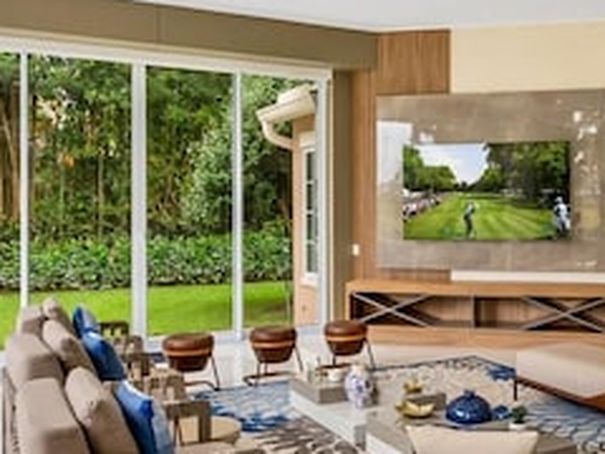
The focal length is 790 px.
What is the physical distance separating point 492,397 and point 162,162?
13.7 ft

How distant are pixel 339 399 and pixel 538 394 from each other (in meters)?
1.68

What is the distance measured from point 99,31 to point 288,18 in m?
1.81

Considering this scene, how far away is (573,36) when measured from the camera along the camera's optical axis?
7.75 metres

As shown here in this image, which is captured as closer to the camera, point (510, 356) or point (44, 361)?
point (44, 361)

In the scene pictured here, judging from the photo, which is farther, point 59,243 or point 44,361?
point 59,243

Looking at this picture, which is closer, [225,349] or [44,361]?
[44,361]

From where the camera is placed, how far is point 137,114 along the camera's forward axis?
819 cm

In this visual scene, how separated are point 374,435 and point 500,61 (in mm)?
4904

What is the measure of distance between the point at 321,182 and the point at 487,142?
6.43 ft

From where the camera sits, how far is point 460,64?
325 inches

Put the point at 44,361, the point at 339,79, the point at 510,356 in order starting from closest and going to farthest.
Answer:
1. the point at 44,361
2. the point at 510,356
3. the point at 339,79

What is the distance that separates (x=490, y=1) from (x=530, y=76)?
1089mm

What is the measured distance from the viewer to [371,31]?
8620 millimetres

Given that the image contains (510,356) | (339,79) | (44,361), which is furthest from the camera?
(339,79)

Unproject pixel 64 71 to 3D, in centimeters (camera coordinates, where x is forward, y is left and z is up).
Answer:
(802, 213, 146)

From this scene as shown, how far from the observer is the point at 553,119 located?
305 inches

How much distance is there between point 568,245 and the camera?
772 centimetres

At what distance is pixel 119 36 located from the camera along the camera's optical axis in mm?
7716

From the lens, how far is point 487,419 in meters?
4.21

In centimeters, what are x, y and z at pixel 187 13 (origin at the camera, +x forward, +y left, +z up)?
(796, 103, 206)

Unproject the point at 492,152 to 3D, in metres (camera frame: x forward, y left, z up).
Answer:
(8.02, -2.01, 0.78)

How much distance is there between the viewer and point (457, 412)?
13.9 feet
